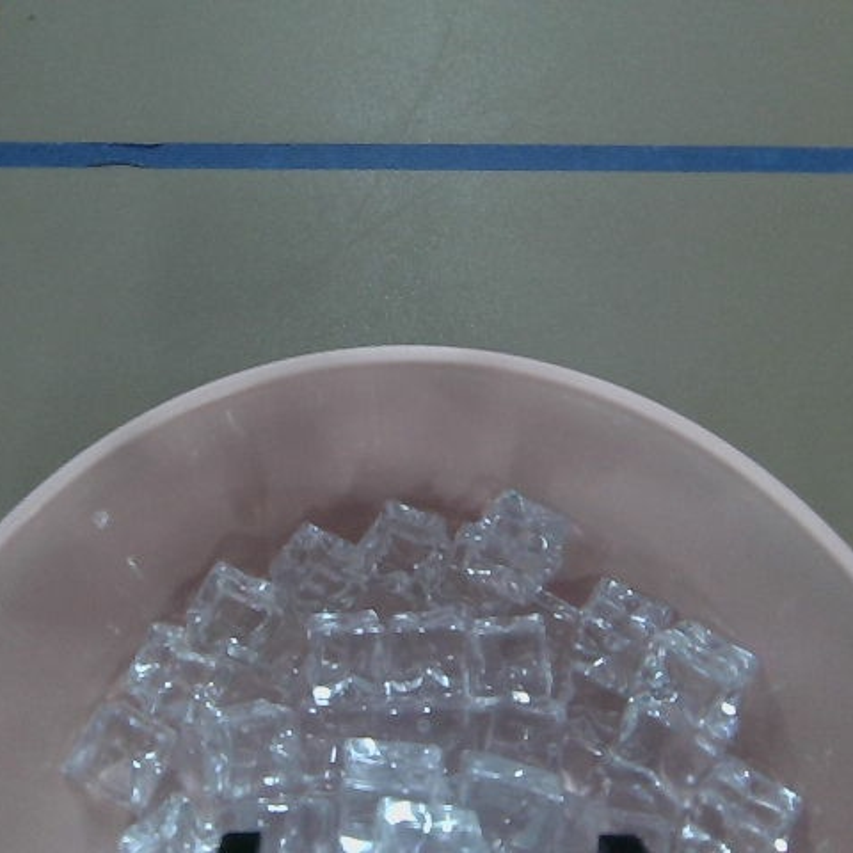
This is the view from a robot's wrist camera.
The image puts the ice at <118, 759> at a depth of 7.9 inches.
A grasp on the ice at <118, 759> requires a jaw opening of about 0.9 inches.
